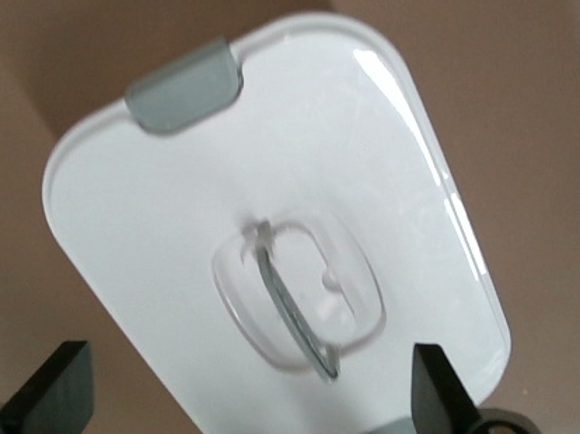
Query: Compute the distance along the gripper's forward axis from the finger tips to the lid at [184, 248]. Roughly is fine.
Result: Looks like 18 cm.
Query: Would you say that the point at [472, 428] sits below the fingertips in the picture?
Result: Yes.
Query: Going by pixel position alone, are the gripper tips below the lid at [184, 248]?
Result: Yes.
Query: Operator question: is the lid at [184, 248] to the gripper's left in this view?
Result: Yes.
